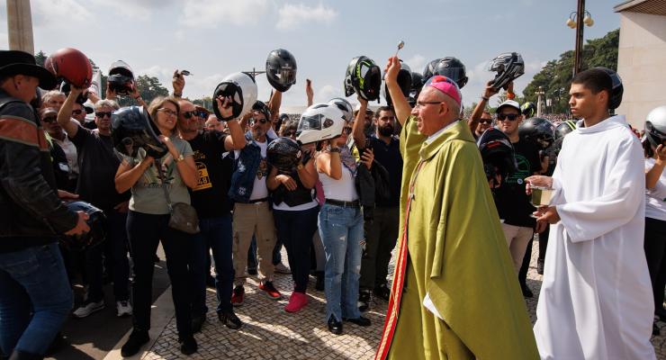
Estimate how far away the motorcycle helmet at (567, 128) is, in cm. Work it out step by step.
Opposite edges: (554, 136), (576, 121)
Real span ≈ 36.2 cm
Span in pixels = sqrt((576 - 554)^2 + (136 - 121)^2) = 27 px
Focal length ≈ 410 px
Depth = focal length * real span / span in pixels = 410 * 36.2 / 27 = 549.7 cm
